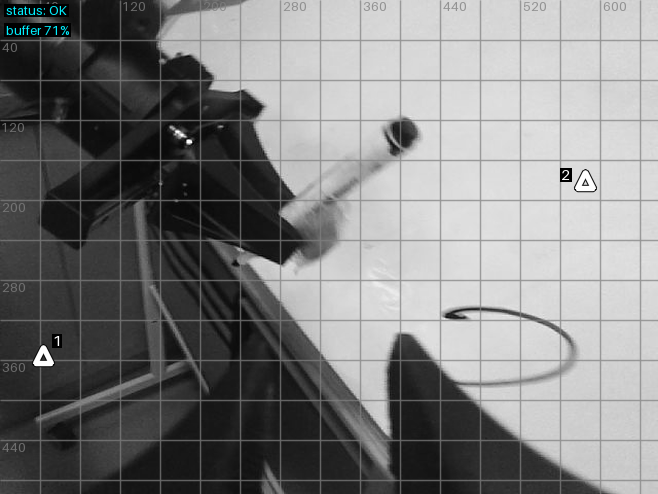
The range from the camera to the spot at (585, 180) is 14.2 inches.
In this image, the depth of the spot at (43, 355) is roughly 46.2 inches.
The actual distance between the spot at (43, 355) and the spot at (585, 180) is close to 47.9 inches.
